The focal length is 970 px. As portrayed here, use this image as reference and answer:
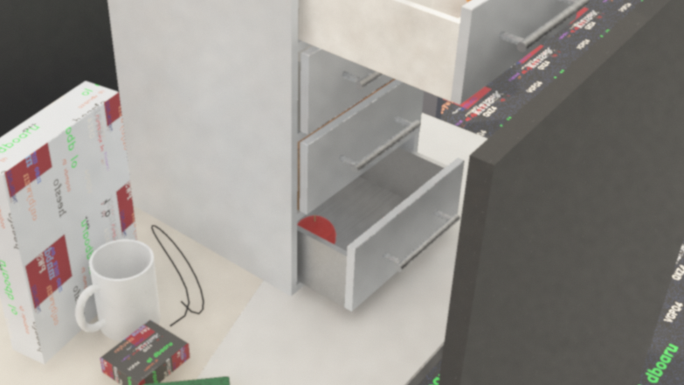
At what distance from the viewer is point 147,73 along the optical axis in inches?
50.50

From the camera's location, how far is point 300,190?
1223 millimetres

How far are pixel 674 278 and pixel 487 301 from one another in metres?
1.780

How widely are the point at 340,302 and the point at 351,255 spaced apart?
94 millimetres

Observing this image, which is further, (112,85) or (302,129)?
(112,85)

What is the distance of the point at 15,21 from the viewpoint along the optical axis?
5.240ft

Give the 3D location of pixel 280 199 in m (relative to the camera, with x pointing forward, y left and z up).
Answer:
(1.228, 0.078, -0.008)

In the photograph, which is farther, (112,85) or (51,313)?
(112,85)

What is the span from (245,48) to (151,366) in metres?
0.399

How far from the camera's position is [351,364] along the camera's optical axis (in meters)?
1.218

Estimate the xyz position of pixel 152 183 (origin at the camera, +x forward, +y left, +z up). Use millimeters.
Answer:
(1401, 275, 13)

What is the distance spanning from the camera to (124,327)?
1221mm

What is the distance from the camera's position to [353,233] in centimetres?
140.4

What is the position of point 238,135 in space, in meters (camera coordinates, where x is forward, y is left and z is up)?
(1.222, 0.132, 0.072)

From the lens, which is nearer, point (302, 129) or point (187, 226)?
point (302, 129)

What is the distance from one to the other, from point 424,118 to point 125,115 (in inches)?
21.86

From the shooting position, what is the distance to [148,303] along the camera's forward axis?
3.995 ft

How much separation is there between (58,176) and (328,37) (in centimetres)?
35.0

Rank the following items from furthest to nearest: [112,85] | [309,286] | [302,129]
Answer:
[112,85] > [309,286] > [302,129]

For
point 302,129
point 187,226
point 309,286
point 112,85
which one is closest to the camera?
point 302,129

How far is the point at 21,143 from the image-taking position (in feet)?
3.517

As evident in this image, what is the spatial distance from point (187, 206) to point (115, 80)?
1.868 ft

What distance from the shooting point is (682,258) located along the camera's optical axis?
2.474m
